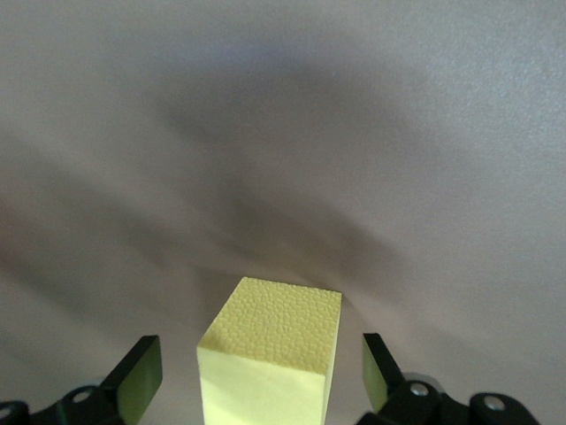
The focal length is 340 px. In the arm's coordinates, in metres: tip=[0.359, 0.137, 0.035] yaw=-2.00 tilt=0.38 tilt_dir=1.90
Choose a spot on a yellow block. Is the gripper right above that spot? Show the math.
Yellow block: pixel (272, 354)
Going straight down, the gripper lands at: (262, 338)
Error right in the image ≈ 0.009 m
Error up in the image ≈ 0.004 m
Image right, in the arm's axes = (cos(yaw), sin(yaw)) = (cos(-2.00), sin(-2.00)) = (-0.416, -0.909)
Image up, in the arm's axes = (-sin(yaw), cos(yaw)) = (0.909, -0.416)
Move = error right * image right + error up * image up = 0.009 * (-0.416, -0.909) + 0.004 * (0.909, -0.416) = (0.000, -0.010) m
Target = tip + move = (0.359, 0.137) + (0.000, -0.010) = (0.359, 0.127) m
Length of the move = sqrt(0.000^2 + (-0.010)^2) = 0.010 m
Lined up (within 0.02 m)? 0.010 < 0.02, so yes
